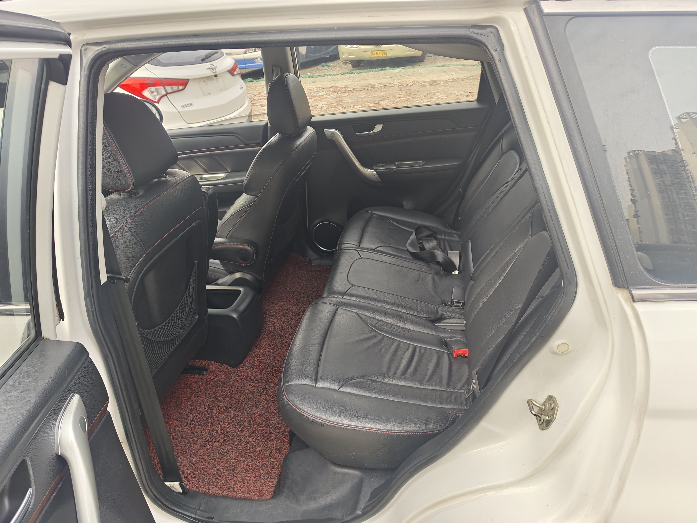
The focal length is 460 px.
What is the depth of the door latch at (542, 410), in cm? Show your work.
Edges: (548, 395), (548, 428)
Physical size ≈ 5.4 cm
Size in the image = 428 - 395 = 33 px
Depth = focal length × physical size / size in the image = 460 × 5.4 / 33 = 75.3 cm
